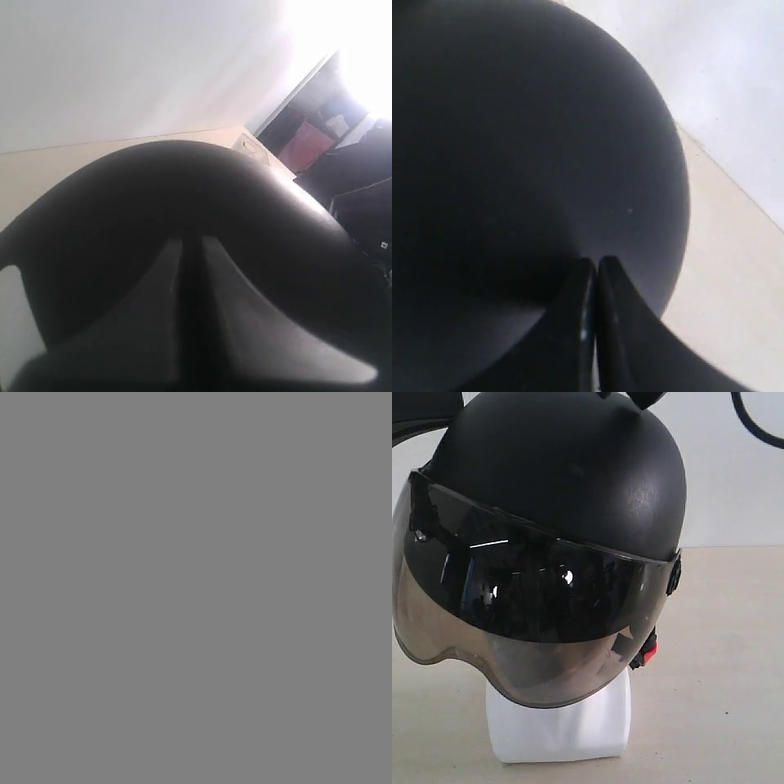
is the point at 632,356 more distant from the lens than the dome at 487,147
Return a boolean. False
How much distance lies between the point at 748,264 and the dome at 487,147, point to point? 0.577 m.
The point at 780,221 — depth? 0.632 m.
need distance the point at 780,221 to the point at 694,257 0.163 m.
Would you say the point at 694,257 or the point at 575,297 is farther from the camera? The point at 694,257.
For this image, determine the depth of the point at 470,131. 0.107 m.
Can you tell me whether the point at 748,264 or the point at 692,354 is closer to the camera? The point at 692,354.
